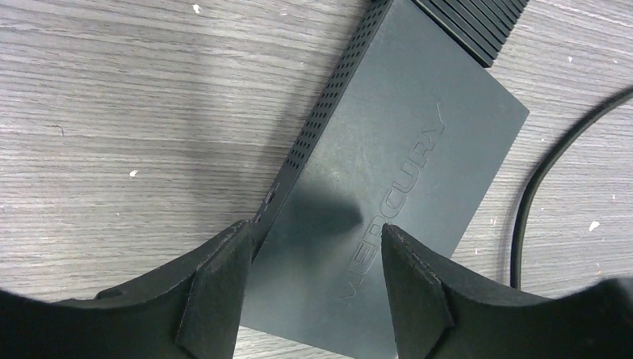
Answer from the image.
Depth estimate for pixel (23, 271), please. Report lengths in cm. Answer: The depth is 14.0 cm.
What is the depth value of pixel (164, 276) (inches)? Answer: Roughly 3.4 in.
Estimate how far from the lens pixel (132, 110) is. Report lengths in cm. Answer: I'd estimate 14.2 cm.
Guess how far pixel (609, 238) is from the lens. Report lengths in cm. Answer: It's roughly 27.3 cm from the lens.
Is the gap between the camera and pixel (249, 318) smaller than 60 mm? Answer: no
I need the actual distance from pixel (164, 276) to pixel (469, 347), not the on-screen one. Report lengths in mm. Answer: That's roughly 70 mm.
